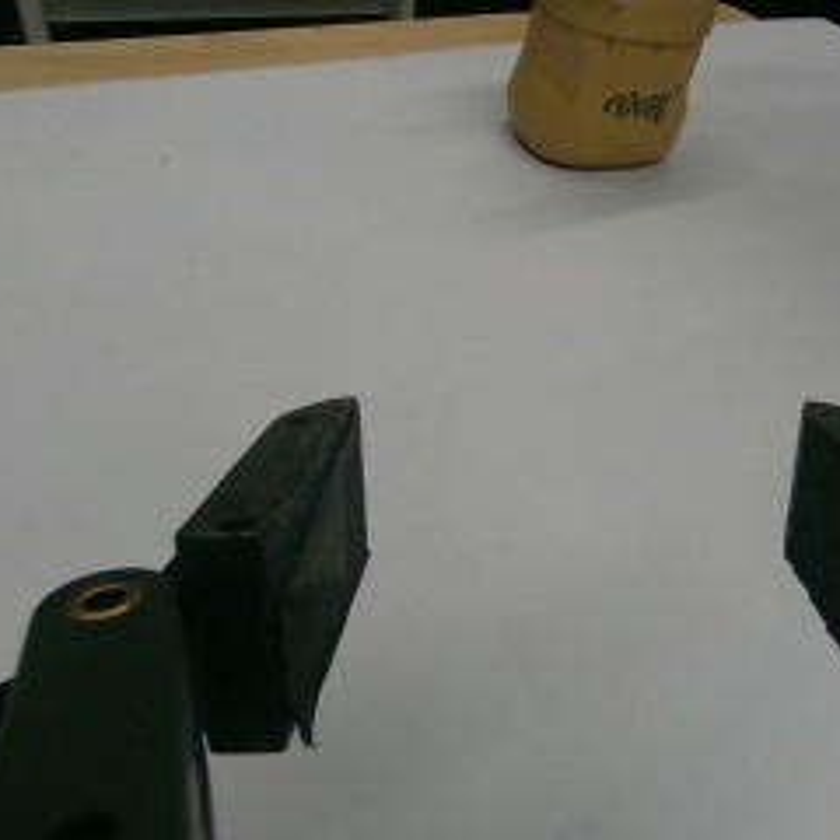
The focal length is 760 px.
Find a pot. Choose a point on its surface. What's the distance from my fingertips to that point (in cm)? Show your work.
Where the fingertips would meet: pixel (569, 471), depth: about 11.4 cm
Pot: pixel (603, 92), depth: about 32.7 cm
Ahead = object depth - fingertip depth = 32.7 - 11.4 = 21.3 cm
Right of the fingertips: about 3.3 cm
Down from the fingertips: about -14.9 cm
Straight-line distance = sqrt(ahead^2 + right^2 + down^2) = sqrt(21.3^2 + 3.3^2 + (-14.9)^2) = 26.2 cm
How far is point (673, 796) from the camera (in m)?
0.164
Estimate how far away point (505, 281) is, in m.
0.287
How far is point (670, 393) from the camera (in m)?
0.257
